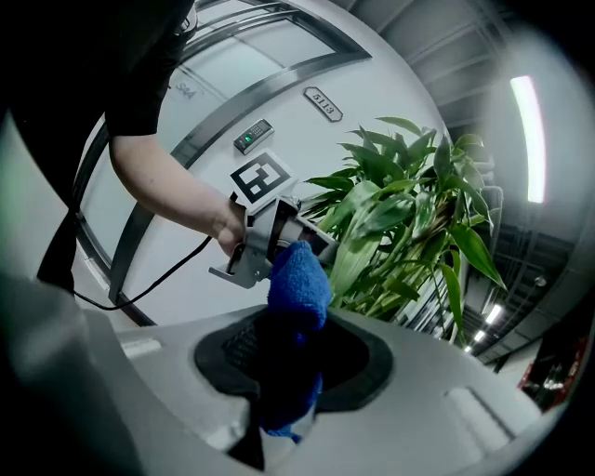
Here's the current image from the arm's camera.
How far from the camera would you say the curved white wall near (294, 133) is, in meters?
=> 0.618 m
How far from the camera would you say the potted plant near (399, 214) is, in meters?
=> 0.180 m
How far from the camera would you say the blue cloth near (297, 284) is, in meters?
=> 0.080 m
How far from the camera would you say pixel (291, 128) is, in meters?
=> 0.611 m
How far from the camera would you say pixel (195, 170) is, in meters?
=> 0.547 m
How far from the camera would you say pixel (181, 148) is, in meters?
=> 0.519 m
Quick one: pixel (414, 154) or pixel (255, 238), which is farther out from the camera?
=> pixel (414, 154)
